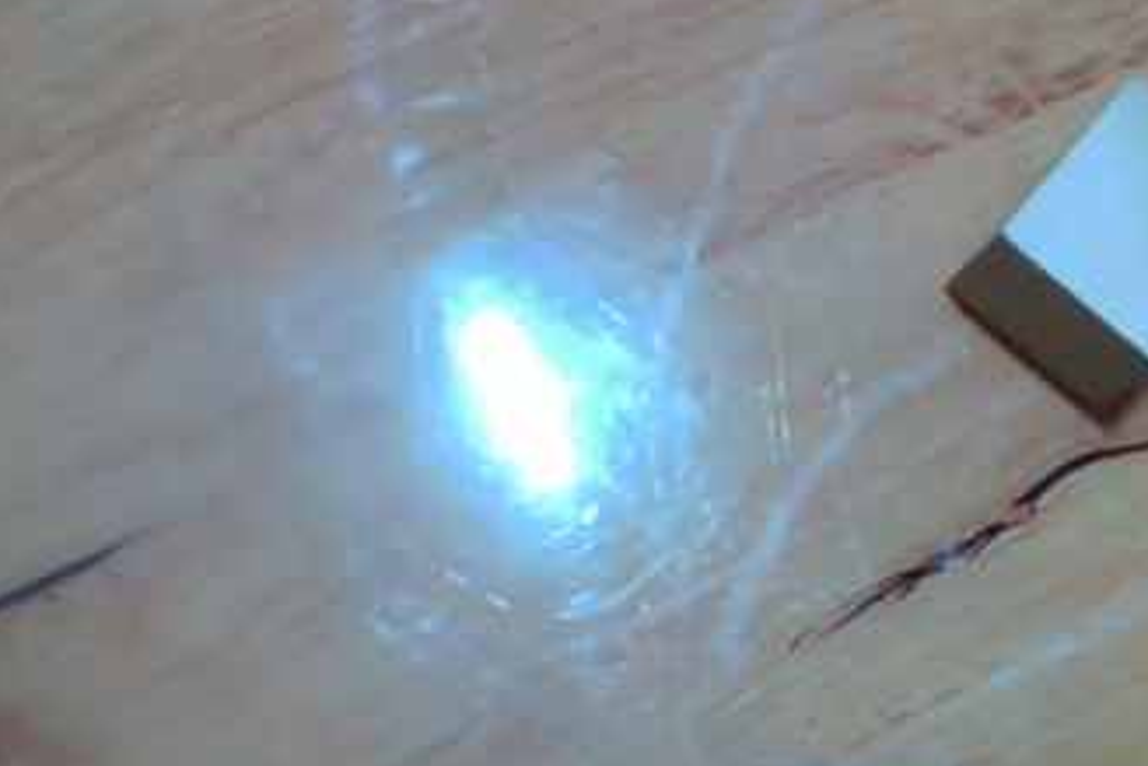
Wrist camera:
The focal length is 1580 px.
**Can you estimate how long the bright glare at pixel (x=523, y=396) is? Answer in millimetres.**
Approximately 30 mm

